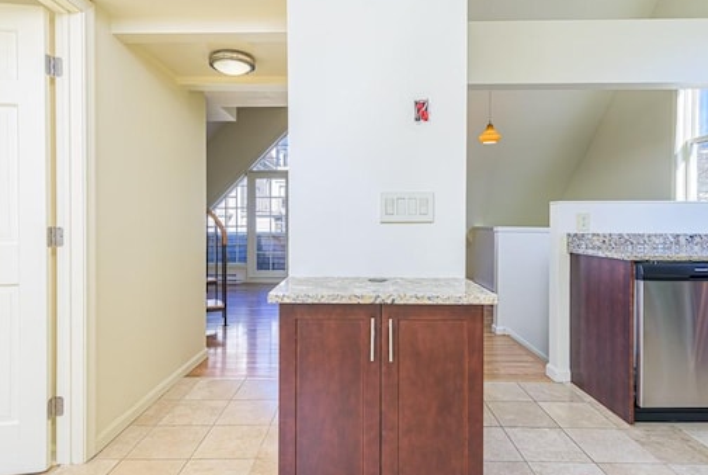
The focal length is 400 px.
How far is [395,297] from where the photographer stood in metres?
1.34

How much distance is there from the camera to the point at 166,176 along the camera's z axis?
9.01 ft

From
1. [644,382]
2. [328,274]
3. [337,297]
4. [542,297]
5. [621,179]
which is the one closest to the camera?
[337,297]

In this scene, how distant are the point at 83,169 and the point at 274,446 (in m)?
1.65

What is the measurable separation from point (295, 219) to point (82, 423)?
142 centimetres

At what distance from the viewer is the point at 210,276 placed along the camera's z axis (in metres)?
7.03

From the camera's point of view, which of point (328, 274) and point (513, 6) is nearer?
point (328, 274)

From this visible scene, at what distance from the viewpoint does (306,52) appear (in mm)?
1706

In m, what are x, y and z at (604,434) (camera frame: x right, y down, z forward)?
(1.34, 1.05, 2.22)

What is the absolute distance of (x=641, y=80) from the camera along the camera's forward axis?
2.72m

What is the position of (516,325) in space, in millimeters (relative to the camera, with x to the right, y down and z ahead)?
(1653, 889, 4186)

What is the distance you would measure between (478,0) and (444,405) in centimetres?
428

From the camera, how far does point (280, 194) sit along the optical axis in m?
7.73

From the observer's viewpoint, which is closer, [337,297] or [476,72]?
[337,297]

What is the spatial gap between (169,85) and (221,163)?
400 cm

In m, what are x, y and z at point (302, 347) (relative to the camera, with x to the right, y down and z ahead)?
(-0.17, 0.37, 1.37)

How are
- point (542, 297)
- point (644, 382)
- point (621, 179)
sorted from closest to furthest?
point (644, 382) < point (542, 297) < point (621, 179)

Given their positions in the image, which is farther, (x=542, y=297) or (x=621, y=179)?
(x=621, y=179)

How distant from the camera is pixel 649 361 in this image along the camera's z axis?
7.61 ft

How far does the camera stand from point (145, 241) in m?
2.48

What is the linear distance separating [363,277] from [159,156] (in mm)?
1762

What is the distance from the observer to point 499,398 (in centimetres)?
269

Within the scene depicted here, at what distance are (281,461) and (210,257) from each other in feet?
21.3
